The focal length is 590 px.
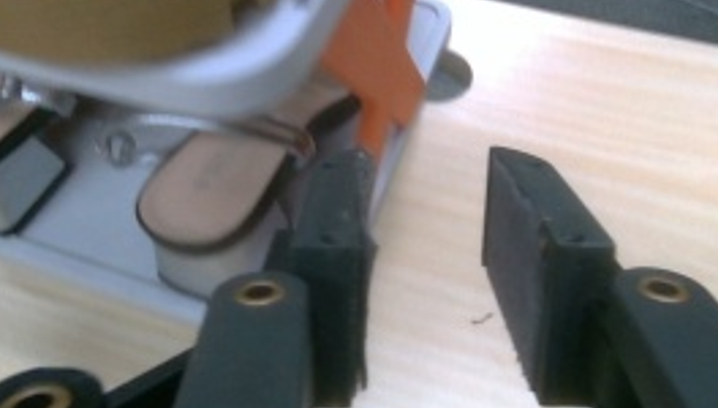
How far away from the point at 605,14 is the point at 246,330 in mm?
1514

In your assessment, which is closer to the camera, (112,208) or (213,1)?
(213,1)

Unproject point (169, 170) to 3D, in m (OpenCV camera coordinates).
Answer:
(-0.080, -0.015, 0.254)

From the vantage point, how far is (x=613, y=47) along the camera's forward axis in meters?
0.379

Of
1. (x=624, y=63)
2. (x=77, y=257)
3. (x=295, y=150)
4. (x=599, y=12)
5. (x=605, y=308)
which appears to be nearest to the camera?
(x=605, y=308)

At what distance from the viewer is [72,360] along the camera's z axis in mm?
278

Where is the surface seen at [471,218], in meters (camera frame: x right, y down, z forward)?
(0.060, 0.007, 0.314)

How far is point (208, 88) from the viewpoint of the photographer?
12.9 centimetres

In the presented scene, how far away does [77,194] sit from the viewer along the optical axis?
1.031 feet

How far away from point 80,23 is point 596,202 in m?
0.271

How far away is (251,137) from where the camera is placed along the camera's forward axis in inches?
10.45

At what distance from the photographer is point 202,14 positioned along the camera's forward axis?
128mm

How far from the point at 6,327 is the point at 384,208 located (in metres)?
0.191

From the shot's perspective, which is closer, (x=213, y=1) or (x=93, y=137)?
(x=213, y=1)

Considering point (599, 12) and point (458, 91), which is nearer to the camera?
point (458, 91)

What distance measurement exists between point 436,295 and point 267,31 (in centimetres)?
18.5

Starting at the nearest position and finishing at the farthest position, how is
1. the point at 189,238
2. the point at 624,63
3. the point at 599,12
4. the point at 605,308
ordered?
1. the point at 605,308
2. the point at 189,238
3. the point at 624,63
4. the point at 599,12

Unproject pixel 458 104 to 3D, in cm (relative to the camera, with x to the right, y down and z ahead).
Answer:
(6.0, -6.1, 35.5)

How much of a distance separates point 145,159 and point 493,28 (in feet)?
0.778

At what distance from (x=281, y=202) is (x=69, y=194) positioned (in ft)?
0.402

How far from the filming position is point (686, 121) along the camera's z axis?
34.5 centimetres

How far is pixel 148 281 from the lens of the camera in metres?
0.285

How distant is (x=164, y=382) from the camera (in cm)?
7.0
